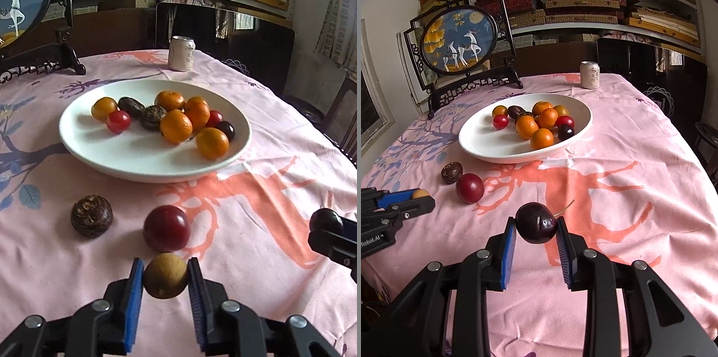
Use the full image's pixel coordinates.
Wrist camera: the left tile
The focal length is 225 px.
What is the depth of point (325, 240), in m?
0.13
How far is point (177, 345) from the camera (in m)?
0.14
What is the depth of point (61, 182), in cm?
23.4
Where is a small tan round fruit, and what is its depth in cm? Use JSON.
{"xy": [165, 275], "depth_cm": 10.5}
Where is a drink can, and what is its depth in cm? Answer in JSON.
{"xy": [182, 53], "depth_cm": 45.8}
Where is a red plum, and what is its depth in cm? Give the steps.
Pixel: (166, 227)
Edges: (142, 229), (190, 229)
Span in pixels = 190 - 142 = 48 px
Actual span ~ 3.9 cm
Depth = focal length * actual span / span in pixels = 225 * 3.9 / 48 = 18.3 cm
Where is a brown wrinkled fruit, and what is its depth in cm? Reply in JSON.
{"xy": [92, 216], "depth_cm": 18.7}
